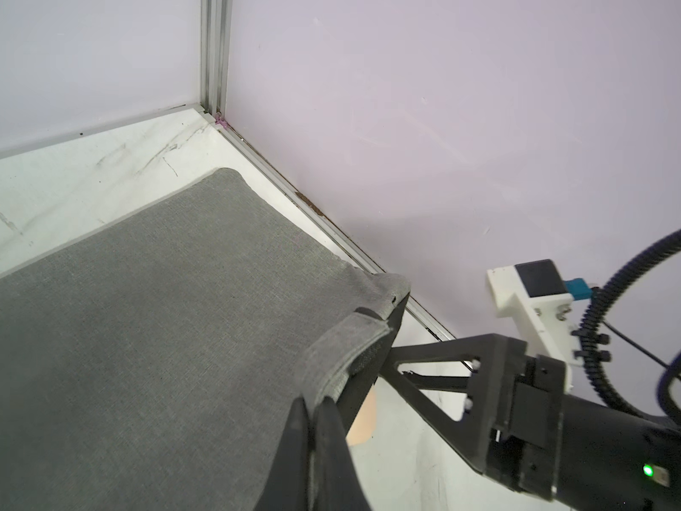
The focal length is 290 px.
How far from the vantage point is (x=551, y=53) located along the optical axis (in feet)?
0.89

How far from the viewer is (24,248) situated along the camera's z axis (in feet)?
0.83

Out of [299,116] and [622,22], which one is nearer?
[622,22]

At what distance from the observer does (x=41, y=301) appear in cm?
23.4

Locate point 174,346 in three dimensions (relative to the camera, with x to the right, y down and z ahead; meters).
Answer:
(-0.150, 0.076, 0.246)

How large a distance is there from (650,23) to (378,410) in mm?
389

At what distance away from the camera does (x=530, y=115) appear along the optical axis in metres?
0.30

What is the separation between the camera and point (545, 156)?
31.1 centimetres

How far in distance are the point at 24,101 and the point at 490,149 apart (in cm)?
54.4

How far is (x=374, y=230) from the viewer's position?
0.47 metres

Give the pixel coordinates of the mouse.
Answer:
(364, 420)

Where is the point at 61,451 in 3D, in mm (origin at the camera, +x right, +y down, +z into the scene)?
(-196, 129, 186)

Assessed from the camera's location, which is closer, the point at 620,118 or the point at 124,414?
the point at 124,414

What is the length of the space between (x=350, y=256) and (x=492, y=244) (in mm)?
184

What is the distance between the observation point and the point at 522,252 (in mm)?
367

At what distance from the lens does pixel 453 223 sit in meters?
0.39

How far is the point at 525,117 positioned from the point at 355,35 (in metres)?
0.21

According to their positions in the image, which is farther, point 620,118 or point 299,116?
point 299,116
